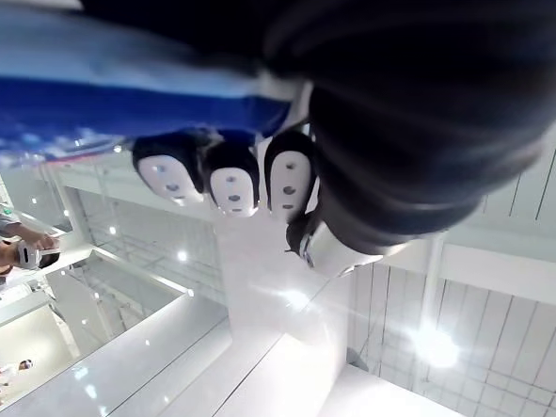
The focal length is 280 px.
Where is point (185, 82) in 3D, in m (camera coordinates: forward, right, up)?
(0.065, -0.021, 0.028)

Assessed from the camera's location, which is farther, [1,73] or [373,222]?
[373,222]

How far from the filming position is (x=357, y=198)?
8.1 cm

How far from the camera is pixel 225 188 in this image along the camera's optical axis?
108 mm

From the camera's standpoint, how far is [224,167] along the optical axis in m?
0.098

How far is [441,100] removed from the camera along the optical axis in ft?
0.179

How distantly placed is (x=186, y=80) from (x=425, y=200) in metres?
0.063

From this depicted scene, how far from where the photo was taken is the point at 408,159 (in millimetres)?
64

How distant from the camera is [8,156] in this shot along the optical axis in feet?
0.206

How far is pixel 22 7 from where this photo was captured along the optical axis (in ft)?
0.160

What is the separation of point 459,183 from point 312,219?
6.2 cm

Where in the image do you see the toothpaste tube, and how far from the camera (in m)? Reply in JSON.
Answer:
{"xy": [92, 111], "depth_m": 0.061}

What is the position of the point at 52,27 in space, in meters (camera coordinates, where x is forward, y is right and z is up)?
(0.051, -0.039, 0.031)

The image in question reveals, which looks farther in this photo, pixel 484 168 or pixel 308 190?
pixel 308 190

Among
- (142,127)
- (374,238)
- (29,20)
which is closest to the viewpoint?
(29,20)

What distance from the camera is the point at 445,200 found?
71mm

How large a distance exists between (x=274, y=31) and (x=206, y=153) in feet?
0.153

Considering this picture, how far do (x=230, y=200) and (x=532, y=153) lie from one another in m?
0.092
